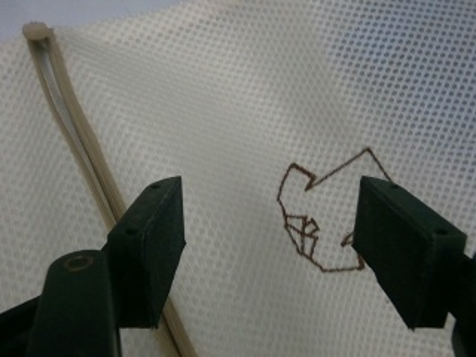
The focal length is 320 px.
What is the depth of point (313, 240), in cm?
16.1
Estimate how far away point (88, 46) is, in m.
0.169
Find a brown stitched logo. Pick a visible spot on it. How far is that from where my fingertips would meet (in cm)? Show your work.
Where the fingertips would meet: pixel (269, 197), depth ≈ 11.2 cm
Brown stitched logo: pixel (317, 204), depth ≈ 16.4 cm
Ahead = object depth - fingertip depth = 16.4 - 11.2 = 5.2 cm
Right of the fingertips ≈ 2.9 cm
Down from the fingertips ≈ 0.7 cm
Straight-line distance = sqrt(ahead^2 + right^2 + down^2) = sqrt(5.2^2 + 2.9^2 + 0.7^2) = 6.0 cm
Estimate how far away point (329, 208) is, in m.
0.164
